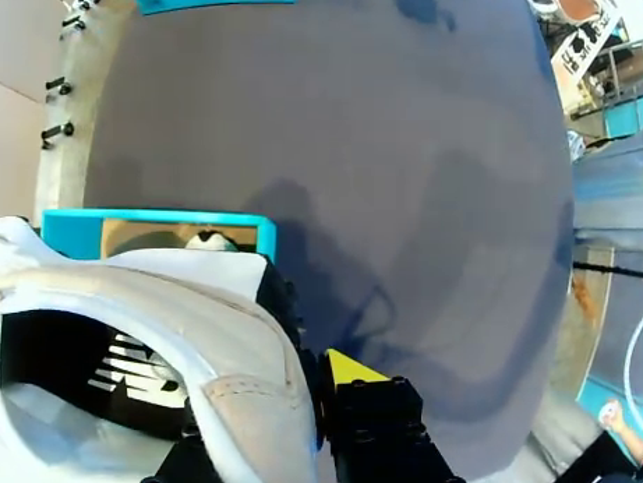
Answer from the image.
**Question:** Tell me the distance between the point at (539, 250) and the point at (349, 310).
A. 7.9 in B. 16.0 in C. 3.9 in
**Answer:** B.

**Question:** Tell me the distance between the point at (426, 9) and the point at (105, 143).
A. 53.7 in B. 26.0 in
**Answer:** B.

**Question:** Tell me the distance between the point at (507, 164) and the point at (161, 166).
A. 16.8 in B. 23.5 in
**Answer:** B.

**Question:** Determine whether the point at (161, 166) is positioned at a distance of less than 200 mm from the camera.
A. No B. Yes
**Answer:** A.

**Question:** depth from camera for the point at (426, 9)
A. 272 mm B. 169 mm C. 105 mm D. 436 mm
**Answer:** D.

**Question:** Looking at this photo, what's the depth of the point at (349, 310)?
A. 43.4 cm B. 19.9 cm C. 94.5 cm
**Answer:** A.

